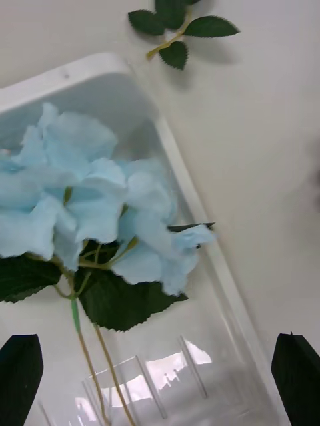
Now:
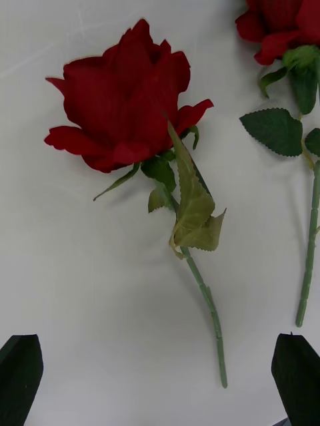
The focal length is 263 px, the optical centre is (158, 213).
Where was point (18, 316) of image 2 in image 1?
[284, 317]
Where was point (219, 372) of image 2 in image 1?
out of view
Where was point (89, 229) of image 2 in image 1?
out of view
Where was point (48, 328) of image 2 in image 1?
[302, 327]
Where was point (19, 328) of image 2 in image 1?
[284, 326]
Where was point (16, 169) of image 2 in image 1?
[286, 216]
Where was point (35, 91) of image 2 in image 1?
[296, 171]
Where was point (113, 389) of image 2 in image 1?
out of view
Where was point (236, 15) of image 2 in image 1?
out of view
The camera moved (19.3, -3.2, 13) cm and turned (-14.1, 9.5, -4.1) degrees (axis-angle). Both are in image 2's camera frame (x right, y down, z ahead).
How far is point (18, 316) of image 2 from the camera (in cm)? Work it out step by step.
Same point in image 1: (284, 317)
Lens distortion: small
Corrected for the turn = (284, 317) rotated by (14.1, -9.5, 4.1) degrees = (223, 250)
Shift in x = 223 - 18 = 205 px
Pixels from centre = 223 - 158 = 65 px
Depth = (focal length * move right - pixels from centre * move ahead) / shift = (263 * 19.3 - 65 * 13) / 205 = (5075.9 - 845) / 205 = 4230.9 / 205 = 20.6 cm
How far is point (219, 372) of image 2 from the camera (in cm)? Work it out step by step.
Same point in image 1: out of view, so can't triangulate
Depth by eye: about 26.2 cm
